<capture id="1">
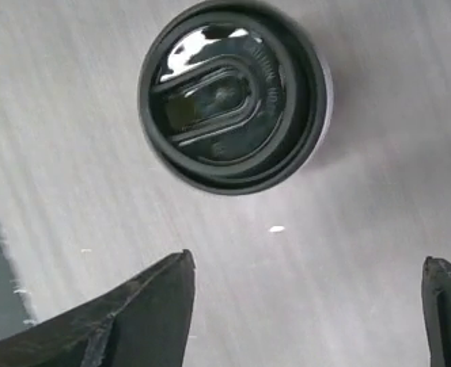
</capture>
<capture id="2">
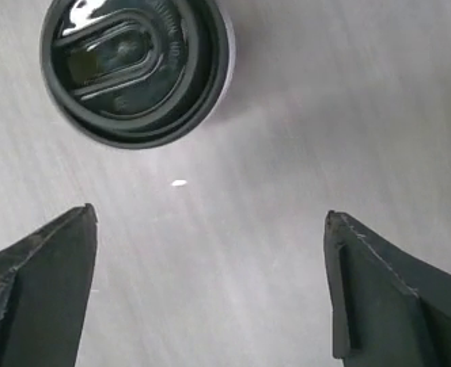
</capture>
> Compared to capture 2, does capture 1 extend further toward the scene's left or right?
Left.
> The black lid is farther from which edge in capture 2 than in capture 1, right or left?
Right.
